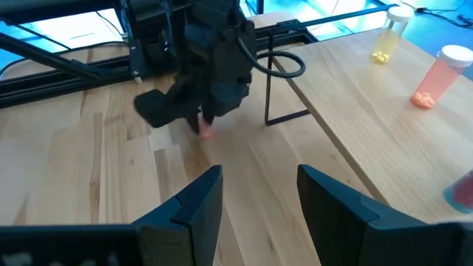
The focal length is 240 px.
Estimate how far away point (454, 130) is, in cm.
23.7
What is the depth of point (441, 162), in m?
0.214
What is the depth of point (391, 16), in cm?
27.0
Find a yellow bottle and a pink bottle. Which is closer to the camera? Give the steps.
Yellow bottle: pixel (400, 13), depth: about 26.7 cm
Pink bottle: pixel (454, 60), depth: about 21.1 cm
Compare the depths: 21.1 < 26.7
Closer: pink bottle
